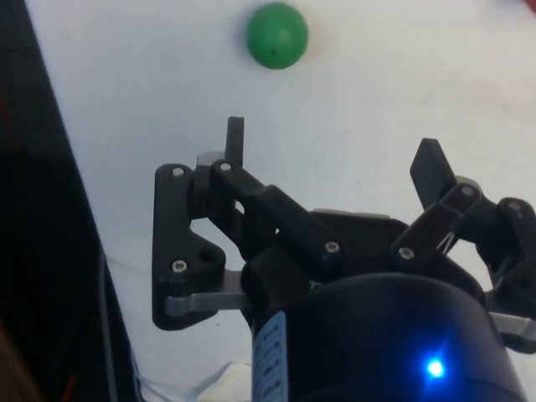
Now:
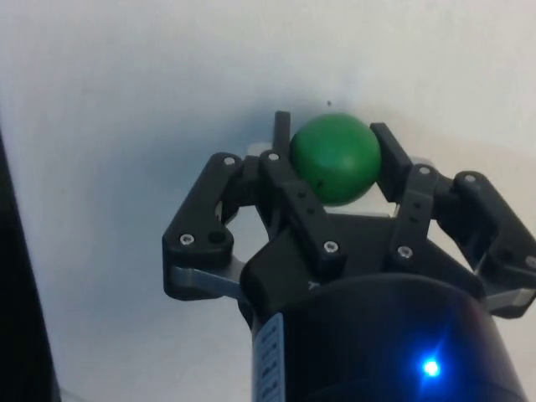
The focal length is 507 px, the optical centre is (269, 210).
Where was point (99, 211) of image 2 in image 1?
[118, 114]
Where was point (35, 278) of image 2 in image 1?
[80, 173]
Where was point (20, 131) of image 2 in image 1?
[54, 54]
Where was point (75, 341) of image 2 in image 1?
[116, 224]
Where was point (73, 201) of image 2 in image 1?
[98, 107]
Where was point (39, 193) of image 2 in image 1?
[74, 102]
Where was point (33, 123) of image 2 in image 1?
[62, 47]
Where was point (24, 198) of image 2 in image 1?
[63, 107]
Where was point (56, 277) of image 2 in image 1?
[95, 171]
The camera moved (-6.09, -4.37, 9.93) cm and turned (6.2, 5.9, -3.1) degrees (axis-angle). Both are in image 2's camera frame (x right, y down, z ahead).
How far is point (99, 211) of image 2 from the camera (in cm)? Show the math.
Match in image 1: (118, 114)
Lens distortion: small
With the camera's turn undone = (118, 114) rotated by (-6.2, -5.9, 3.1) degrees = (66, 158)
Disparity in y = 158 - 211 = -53 px
Pixels from centre = 158 - 210 = -52 px
Depth = (focal length × move down - pixels from centre × move ahead) / disparity = (507 × (-4.37) - (-52) × 9.93) / (-53) = (-2215.59 - (-516.36)) / (-53) = -1699.23 / (-53) = 32.1 cm
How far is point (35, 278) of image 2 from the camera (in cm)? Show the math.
Match in image 1: (80, 173)
Lens distortion: small
With the camera's turn undone = (80, 173) rotated by (-6.2, -5.9, 3.1) degrees = (20, 215)
Disparity in y = 215 - 278 = -63 px
Pixels from centre = 215 - 210 = 5 px
Depth = (focal length × move down - pixels from centre × move ahead) / disparity = (507 × (-4.37) - 5 × 9.93) / (-63) = (-2215.59 - 49.65) / (-63) = -2265.24 / (-63) = 36.0 cm
